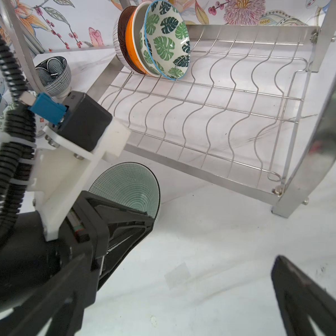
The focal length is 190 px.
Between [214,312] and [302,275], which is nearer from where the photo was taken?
[302,275]

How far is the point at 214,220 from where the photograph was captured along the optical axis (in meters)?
0.267

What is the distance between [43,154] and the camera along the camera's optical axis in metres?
0.136

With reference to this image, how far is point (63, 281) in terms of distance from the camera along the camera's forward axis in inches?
3.16

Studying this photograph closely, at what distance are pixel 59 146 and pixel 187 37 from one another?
1.164ft

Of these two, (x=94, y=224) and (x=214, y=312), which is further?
(x=214, y=312)

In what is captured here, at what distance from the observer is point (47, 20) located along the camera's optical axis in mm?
610

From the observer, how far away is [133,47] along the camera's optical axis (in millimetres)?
322

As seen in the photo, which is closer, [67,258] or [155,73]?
[67,258]

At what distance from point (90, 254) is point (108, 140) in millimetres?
72

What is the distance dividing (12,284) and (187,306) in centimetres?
18.8

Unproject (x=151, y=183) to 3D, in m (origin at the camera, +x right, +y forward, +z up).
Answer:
(-0.023, 0.265, -0.019)

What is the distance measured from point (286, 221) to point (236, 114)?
0.179 m

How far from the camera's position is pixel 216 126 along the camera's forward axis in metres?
0.322

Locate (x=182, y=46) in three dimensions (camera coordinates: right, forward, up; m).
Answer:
(0.031, 0.378, 0.236)

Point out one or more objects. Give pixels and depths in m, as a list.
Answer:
- green leaf bowl [166,40]: 0.381 m

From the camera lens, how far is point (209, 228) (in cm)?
26.4

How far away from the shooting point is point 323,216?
228 millimetres
